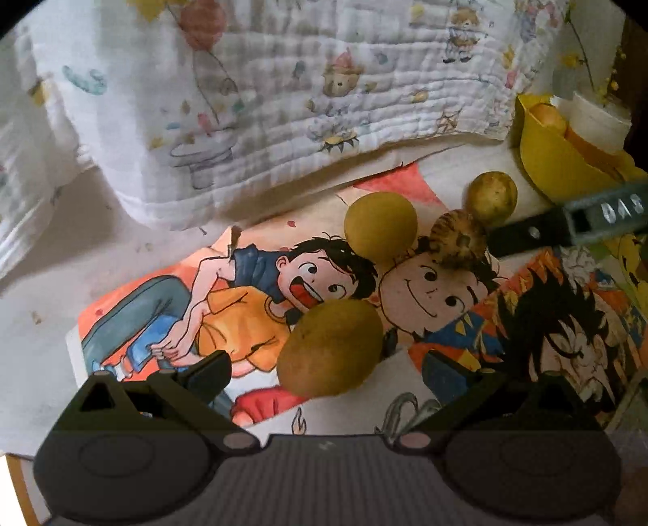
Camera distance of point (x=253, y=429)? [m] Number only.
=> 0.173
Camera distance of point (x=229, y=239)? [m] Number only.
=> 0.244
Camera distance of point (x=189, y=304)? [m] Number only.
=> 0.220
